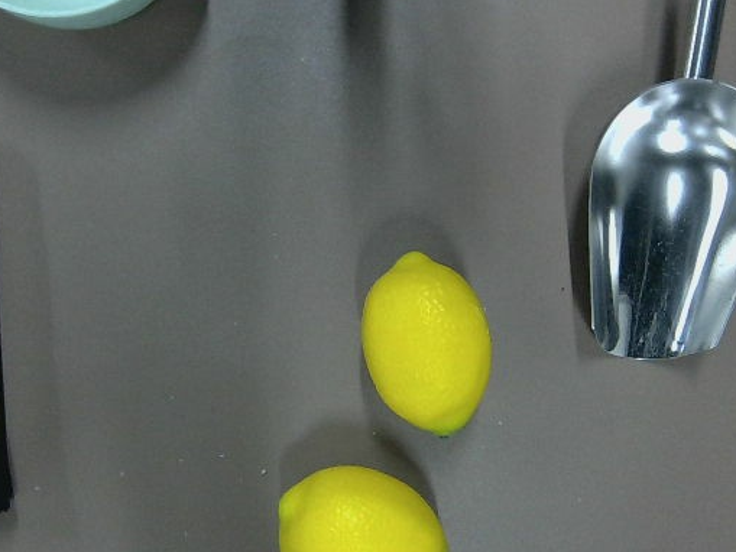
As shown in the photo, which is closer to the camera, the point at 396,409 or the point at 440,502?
the point at 396,409

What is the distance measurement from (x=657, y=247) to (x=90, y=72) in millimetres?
329

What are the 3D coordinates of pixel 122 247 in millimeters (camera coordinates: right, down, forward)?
(-137, -16, 371)

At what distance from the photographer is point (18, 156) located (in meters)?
0.372

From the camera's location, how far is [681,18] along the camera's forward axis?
15.66 inches

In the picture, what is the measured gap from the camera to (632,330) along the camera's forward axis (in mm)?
373

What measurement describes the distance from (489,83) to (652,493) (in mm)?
250

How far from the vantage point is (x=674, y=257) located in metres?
0.364

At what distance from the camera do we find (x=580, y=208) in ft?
1.269

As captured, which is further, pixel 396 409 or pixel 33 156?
pixel 33 156

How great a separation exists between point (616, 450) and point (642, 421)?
0.022 metres

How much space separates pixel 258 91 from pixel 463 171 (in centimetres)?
12.5

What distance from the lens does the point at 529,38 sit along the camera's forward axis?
39.2 centimetres

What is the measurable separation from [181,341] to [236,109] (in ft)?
0.443

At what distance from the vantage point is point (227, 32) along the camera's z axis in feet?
1.258

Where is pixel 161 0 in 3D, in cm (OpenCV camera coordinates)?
(-11.8, -15.7, 38.3)

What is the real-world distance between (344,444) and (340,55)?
0.220 m

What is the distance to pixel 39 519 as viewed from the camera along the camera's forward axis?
35.7 cm

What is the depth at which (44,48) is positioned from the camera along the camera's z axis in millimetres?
377

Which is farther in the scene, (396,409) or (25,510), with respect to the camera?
(25,510)

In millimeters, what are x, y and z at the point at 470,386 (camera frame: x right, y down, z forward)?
(49, 53, 320)
